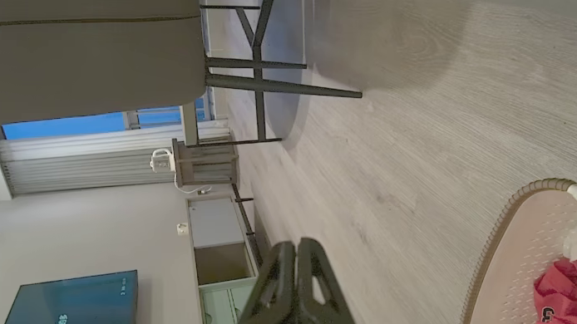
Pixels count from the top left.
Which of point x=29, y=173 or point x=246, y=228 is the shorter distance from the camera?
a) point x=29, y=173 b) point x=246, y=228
b)
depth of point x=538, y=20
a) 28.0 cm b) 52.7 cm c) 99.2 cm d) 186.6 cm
b)
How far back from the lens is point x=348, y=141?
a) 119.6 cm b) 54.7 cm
a)
